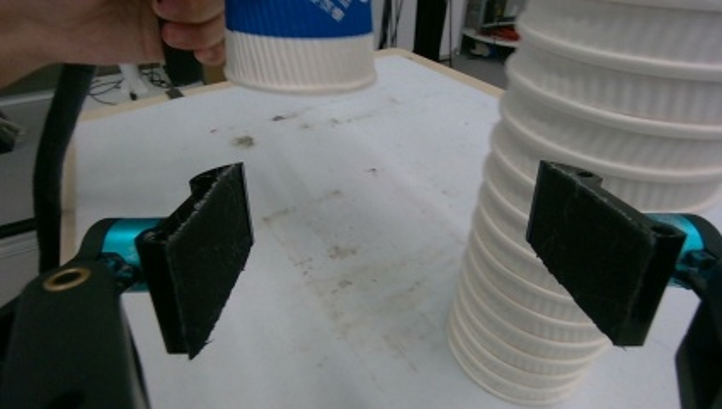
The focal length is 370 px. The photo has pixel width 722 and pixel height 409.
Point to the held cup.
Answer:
(298, 43)

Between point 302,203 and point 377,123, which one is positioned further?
point 377,123

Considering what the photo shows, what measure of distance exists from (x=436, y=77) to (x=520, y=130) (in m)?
0.493

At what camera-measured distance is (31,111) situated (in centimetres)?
227.0

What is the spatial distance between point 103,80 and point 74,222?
2.346 meters

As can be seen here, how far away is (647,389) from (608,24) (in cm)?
20.6

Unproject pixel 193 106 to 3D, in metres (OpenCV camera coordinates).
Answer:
(-0.227, -0.132, 0.501)

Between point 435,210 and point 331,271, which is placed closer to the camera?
point 331,271

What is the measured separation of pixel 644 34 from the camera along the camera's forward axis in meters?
0.088

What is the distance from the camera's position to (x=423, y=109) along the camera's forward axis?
48.7 centimetres

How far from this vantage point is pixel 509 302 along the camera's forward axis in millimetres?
160

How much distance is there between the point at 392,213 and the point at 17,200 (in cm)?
187.3

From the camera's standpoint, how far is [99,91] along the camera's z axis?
79.90 inches

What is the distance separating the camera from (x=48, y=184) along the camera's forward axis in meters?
0.271

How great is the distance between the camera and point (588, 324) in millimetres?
149

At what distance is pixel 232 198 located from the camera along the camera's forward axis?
0.093 meters

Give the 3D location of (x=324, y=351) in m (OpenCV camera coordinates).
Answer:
(-0.021, 0.088, 0.220)

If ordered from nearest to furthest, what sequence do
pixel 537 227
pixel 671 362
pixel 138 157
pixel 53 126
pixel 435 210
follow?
pixel 537 227
pixel 671 362
pixel 53 126
pixel 435 210
pixel 138 157
